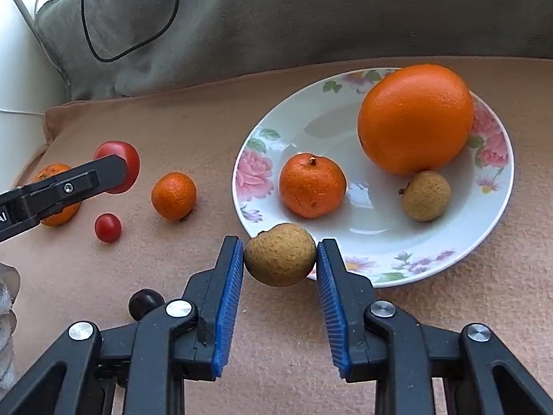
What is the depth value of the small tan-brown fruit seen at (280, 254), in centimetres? I'd estimate 11.3 centimetres.
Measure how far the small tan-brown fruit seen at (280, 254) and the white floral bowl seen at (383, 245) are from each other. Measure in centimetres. ~8.0 centimetres
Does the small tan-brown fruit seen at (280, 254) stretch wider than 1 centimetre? yes
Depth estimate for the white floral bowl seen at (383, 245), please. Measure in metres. Around 0.168 metres.
